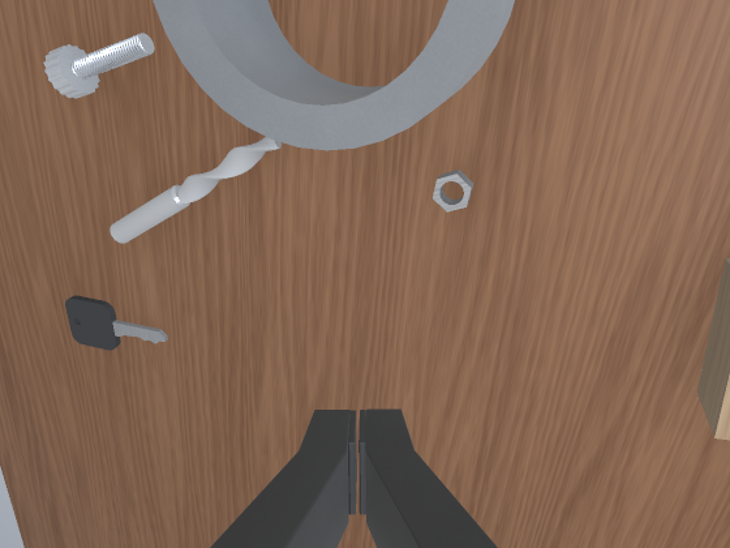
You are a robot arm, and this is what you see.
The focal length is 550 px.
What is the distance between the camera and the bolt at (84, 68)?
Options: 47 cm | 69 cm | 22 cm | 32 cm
22 cm
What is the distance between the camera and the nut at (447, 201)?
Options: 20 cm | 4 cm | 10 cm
20 cm
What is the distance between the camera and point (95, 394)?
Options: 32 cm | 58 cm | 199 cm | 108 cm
32 cm
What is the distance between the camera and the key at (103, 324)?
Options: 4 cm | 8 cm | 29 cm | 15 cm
29 cm
